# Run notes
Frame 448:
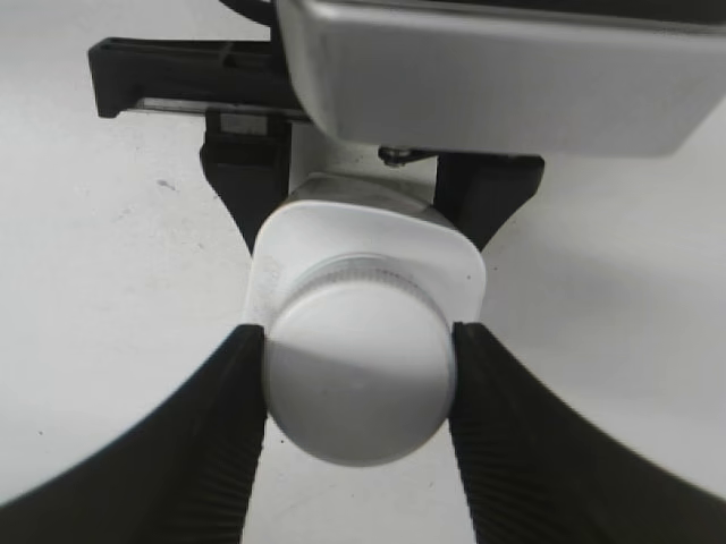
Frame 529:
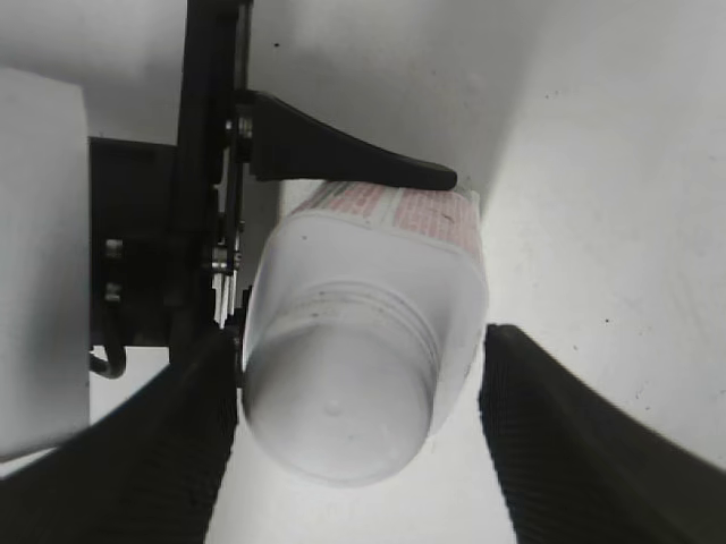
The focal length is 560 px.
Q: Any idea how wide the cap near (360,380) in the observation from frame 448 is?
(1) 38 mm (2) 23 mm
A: (1)
